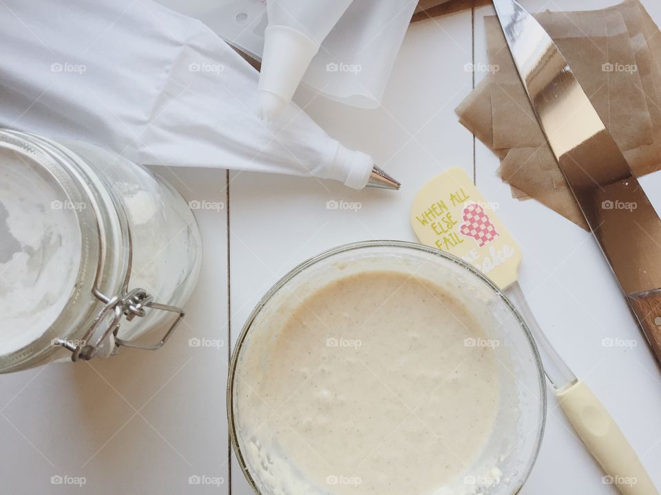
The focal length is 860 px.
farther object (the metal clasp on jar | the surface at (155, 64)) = The surface at (155, 64).
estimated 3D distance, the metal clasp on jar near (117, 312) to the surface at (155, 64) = 6 inches.
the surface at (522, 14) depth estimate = 21 inches.
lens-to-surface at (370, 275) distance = 19 inches.
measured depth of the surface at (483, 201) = 21 inches.
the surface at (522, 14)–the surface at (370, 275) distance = 7 inches.
